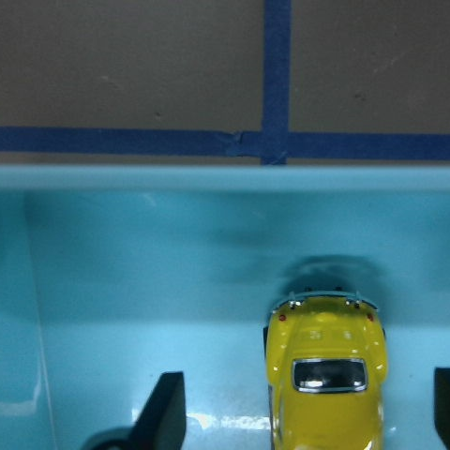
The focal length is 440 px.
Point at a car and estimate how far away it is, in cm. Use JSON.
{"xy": [323, 337], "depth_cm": 15.5}
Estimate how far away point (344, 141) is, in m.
0.171
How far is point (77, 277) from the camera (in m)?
0.187
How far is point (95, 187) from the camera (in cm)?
16.8
